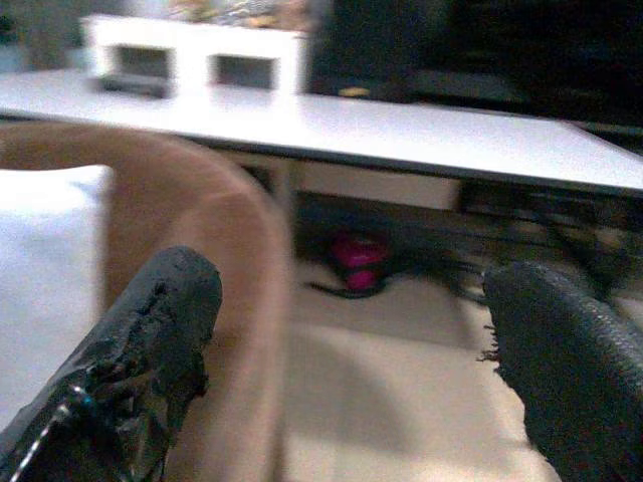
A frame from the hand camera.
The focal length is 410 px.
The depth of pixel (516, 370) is 9.2 centimetres.
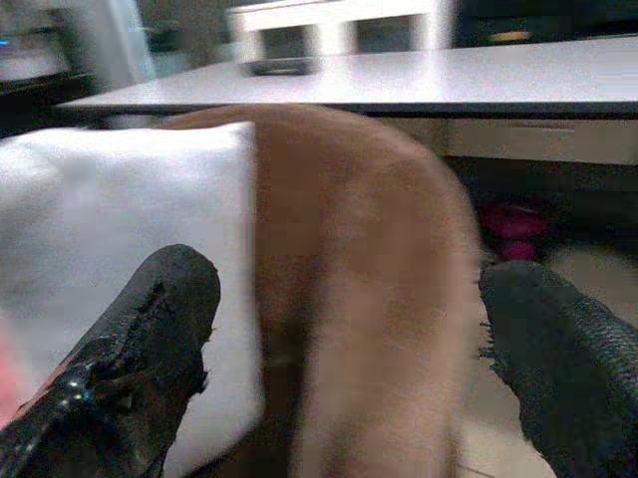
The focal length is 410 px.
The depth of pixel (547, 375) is 7.6 centimetres.
